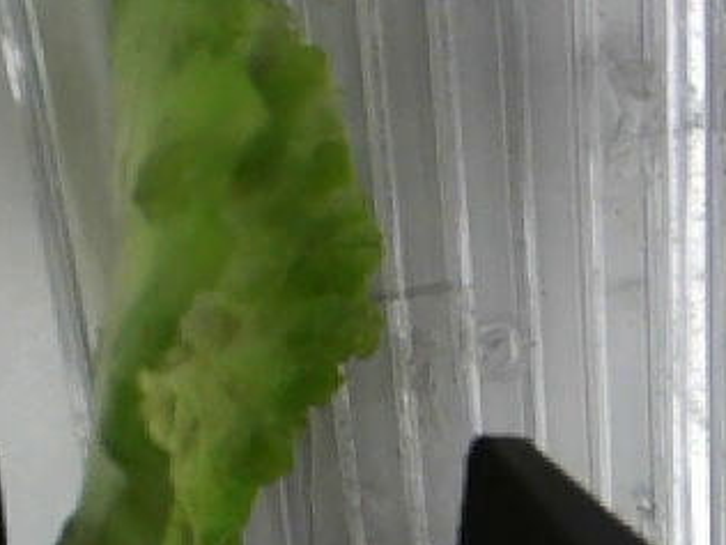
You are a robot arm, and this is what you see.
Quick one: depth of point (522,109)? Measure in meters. The camera is 0.186m from point (522,109).
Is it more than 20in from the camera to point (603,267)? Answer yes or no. no
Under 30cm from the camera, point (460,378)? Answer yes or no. yes
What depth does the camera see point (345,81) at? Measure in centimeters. It's 17.9cm away.
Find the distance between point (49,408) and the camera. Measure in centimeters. Maybe 18.6cm.
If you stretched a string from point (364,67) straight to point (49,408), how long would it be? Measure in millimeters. About 76mm, straight-line.
